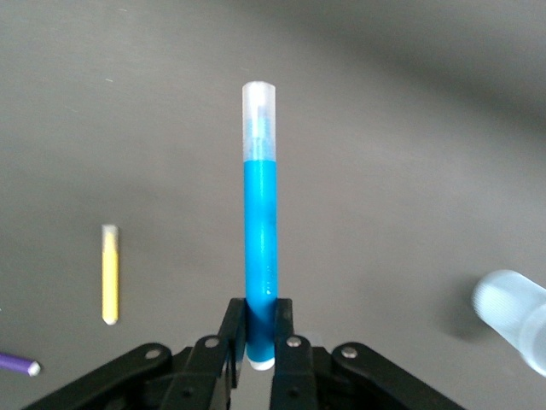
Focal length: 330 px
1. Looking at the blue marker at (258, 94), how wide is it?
Width-wise, the blue marker at (258, 94) comes in at 14 mm.
